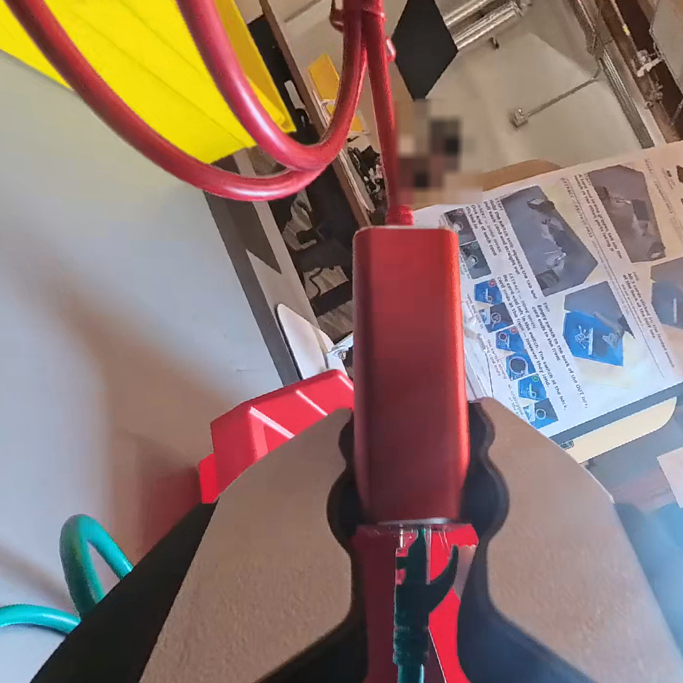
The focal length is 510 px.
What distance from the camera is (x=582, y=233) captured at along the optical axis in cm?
58.3

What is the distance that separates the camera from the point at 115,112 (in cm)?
9.9

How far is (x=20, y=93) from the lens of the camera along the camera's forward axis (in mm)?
368

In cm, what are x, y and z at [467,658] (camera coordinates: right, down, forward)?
(2.0, 5.0, 7.0)

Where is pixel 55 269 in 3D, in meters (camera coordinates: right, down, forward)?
(-0.144, -0.031, 0.303)

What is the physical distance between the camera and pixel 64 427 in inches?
9.64

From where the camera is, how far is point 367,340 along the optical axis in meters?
0.106

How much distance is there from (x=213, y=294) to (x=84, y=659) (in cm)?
40.8

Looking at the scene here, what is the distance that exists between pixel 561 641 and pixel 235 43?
0.635m

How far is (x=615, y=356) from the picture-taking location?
1.725 feet

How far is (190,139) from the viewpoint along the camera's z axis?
540mm

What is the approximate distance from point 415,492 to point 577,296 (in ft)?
1.727

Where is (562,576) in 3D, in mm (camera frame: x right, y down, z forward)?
(34, 36, 68)

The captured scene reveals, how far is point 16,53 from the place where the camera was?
37.8 centimetres

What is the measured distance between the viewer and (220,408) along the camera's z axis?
37.2cm

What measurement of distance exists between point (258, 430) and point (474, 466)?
197 mm
